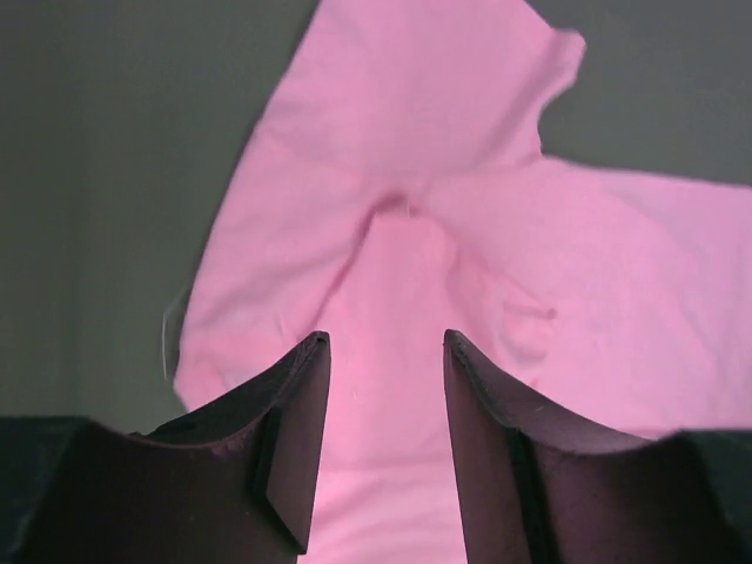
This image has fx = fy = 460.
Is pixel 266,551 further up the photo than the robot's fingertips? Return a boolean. false
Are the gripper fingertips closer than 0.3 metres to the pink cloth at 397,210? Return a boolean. true
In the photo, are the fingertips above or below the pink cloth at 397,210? below
